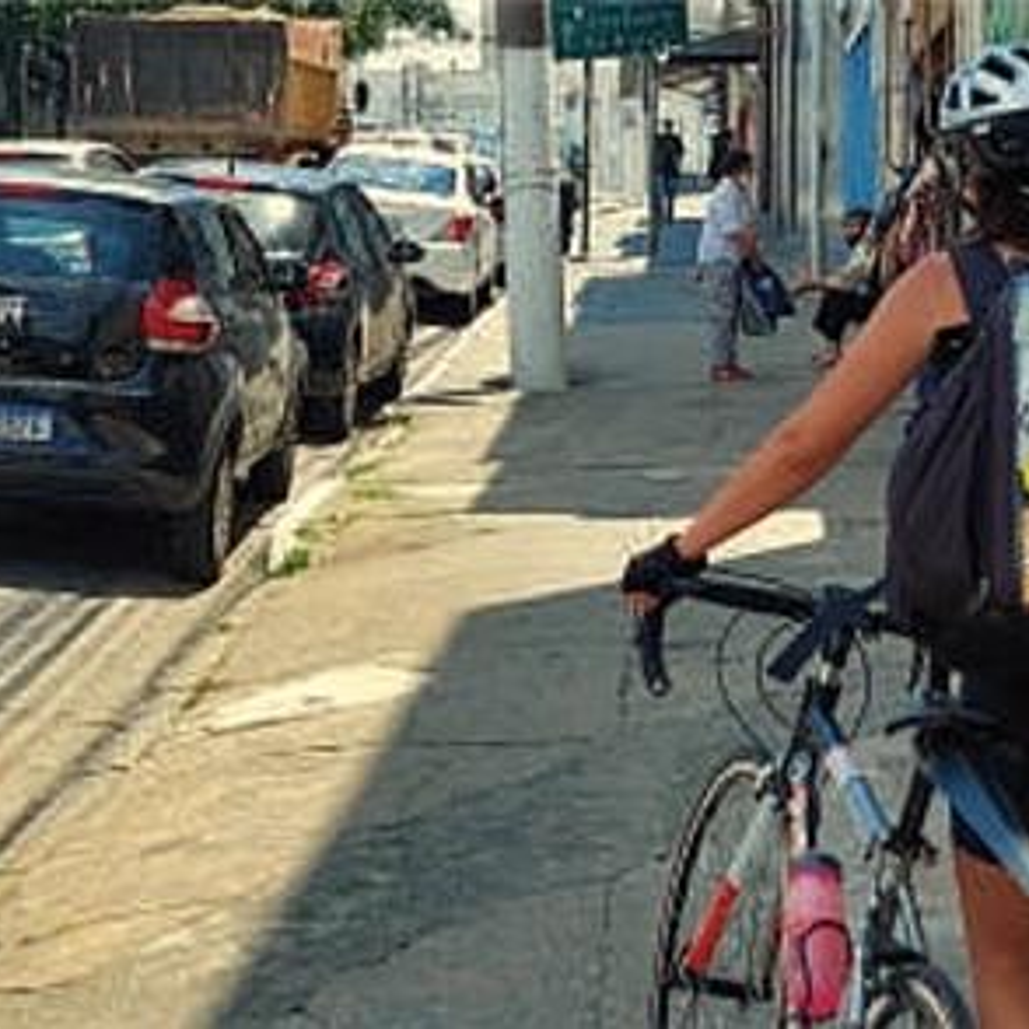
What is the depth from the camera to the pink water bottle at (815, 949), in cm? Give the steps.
Opposite edges: (816, 852), (815, 1024)
Actual size across the view: about 23.8 cm
Size in the image = sqrt((816 - 815)^2 + (1024 - 852)^2) = 172 px
Focal length: about 2920 px
Depth = focal length * actual size / size in the image = 2920 * 23.8 / 172 = 404.0 cm
